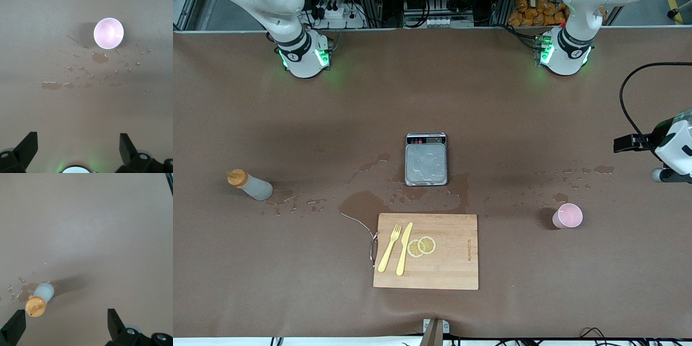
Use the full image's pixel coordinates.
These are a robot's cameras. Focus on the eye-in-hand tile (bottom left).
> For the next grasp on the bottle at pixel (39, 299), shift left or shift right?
I'd say left.
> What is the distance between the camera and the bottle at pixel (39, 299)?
The depth is 0.381 meters.
